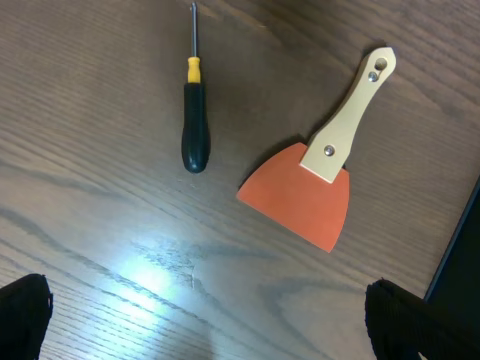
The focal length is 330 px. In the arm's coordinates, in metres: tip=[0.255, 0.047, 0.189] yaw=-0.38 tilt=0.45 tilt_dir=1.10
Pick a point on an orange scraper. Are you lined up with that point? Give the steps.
Orange scraper: at (295, 189)
Spot straight below the gripper: (199, 216)
Gap right in the picture ≈ 0.083 m
Gap up in the picture ≈ 0.026 m
Picture right, in the arm's axes = (cos(yaw), sin(yaw)) = (cos(-0.38), sin(-0.38)) = (0.929, -0.371)
Picture up, in the arm's axes = (-sin(yaw), cos(yaw)) = (0.371, 0.929)
Move = gap right * picture right + gap up * picture up = 0.083 * (0.929, -0.371) + 0.026 * (0.371, 0.929) = (0.087, -0.007) m
New position = tip + move = (0.255, 0.047) + (0.087, -0.007) = (0.342, 0.040) m
Length of the move = sqrt(0.087^2 + (-0.007)^2) = 0.087 m
Lined up (within 0.02 m)? 0.087 >= 0.02, so no
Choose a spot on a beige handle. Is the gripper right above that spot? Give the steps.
Beige handle: at (324, 158)
Spot straight below the gripper: (199, 216)
Gap right in the picture ≈ 0.107 m
Gap up in the picture ≈ 0.053 m
Picture right, in the arm's axes = (cos(yaw), sin(yaw)) = (cos(-0.38), sin(-0.38)) = (0.929, -0.371)
Picture up, in the arm's axes = (-sin(yaw), cos(yaw)) = (0.371, 0.929)
Move = gap right * picture right + gap up * picture up = 0.107 * (0.929, -0.371) + 0.053 * (0.371, 0.929) = (0.119, 0.010) m
New position = tip + move = (0.255, 0.047) + (0.119, 0.010) = (0.374, 0.057) m
Length of the move = sqrt(0.119^2 + 0.010^2) = 0.119 m
Lined up (within 0.02 m)? 0.119 >= 0.02, so no
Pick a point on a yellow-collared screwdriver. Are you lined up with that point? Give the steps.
Yellow-collared screwdriver: at (195, 138)
Spot straight below the gripper: (199, 216)
Gap right in the picture ≈ -0.005 m
Gap up in the picture ≈ 0.068 m
Picture right, in the arm's axes = (cos(yaw), sin(yaw)) = (cos(-0.38), sin(-0.38)) = (0.929, -0.371)
Picture up, in the arm's axes = (-sin(yaw), cos(yaw)) = (0.371, 0.929)
Move = gap right * picture right + gap up * picture up = -0.005 * (0.929, -0.371) + 0.068 * (0.371, 0.929) = (0.021, 0.065) m
New position = tip + move = (0.255, 0.047) + (0.021, 0.065) = (0.276, 0.112) m
Length of the move = sqrt(0.021^2 + 0.065^2) = 0.068 m
Lined up (within 0.02 m)? 0.068 >= 0.02, so no
